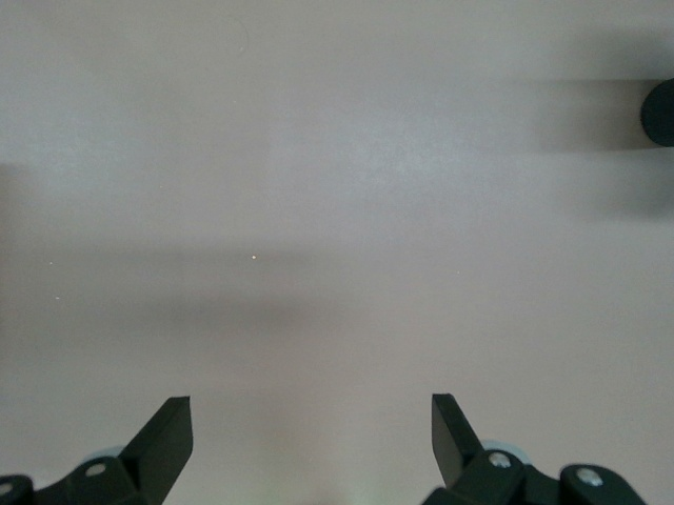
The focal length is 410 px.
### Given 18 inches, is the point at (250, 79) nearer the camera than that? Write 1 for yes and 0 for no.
0

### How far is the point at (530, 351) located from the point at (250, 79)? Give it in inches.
23.6 inches

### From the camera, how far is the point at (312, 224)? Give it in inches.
24.3 inches

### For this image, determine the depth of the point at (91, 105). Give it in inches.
23.3 inches

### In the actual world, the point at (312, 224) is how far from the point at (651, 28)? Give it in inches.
22.1 inches

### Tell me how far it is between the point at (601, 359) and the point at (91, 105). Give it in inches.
34.5 inches

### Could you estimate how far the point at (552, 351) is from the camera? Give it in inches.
25.5 inches

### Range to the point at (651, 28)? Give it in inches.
22.8 inches

